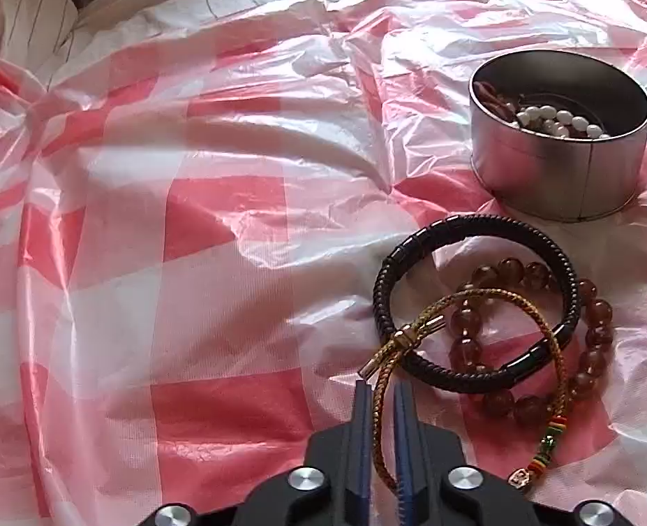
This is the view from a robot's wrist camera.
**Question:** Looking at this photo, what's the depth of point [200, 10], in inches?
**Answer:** Its depth is about 19.9 in.

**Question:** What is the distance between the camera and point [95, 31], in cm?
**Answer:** It's 54.9 cm away.

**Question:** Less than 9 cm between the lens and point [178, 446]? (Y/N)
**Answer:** N.

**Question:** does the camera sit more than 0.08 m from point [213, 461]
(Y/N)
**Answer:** Y.

